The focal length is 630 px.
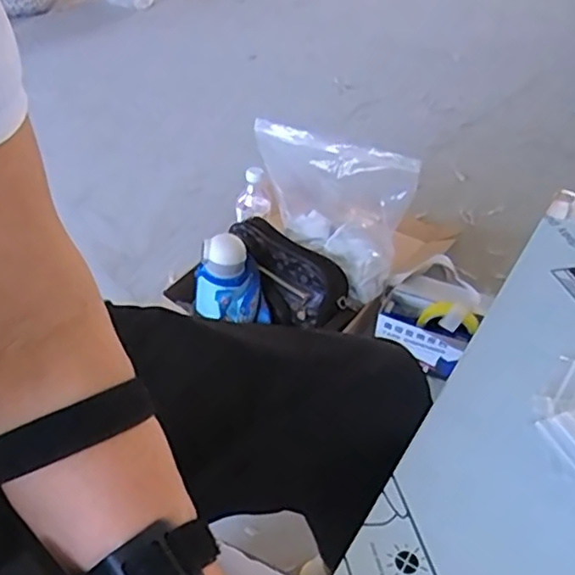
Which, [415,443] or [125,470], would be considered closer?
[125,470]

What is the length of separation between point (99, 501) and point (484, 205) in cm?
143.7

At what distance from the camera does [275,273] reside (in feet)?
3.616

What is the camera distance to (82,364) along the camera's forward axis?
0.934 ft

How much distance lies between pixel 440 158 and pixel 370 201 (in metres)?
0.764

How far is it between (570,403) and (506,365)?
5.7 cm

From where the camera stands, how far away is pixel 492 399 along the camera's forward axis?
18.48 inches

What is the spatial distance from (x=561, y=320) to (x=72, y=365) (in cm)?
42.2

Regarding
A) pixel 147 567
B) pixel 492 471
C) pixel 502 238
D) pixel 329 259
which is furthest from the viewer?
pixel 502 238

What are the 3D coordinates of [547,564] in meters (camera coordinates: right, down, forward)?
(0.156, 0.166, 0.370)

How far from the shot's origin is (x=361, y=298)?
112.7cm

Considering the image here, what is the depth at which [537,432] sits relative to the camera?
44.5 centimetres

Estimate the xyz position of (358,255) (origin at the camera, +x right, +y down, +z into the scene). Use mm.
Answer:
(122, -54, 1096)

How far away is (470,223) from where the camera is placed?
4.840ft

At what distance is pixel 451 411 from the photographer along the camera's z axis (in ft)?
1.512

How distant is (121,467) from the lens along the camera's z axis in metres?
0.280

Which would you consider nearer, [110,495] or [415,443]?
[110,495]

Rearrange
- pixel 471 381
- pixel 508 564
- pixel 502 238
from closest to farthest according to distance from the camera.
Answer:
1. pixel 508 564
2. pixel 471 381
3. pixel 502 238

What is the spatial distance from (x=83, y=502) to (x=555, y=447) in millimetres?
321

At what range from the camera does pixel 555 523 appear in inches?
15.35

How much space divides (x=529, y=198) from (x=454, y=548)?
5.018ft

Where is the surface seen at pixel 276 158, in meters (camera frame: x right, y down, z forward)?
(-0.019, -0.225, 1.120)
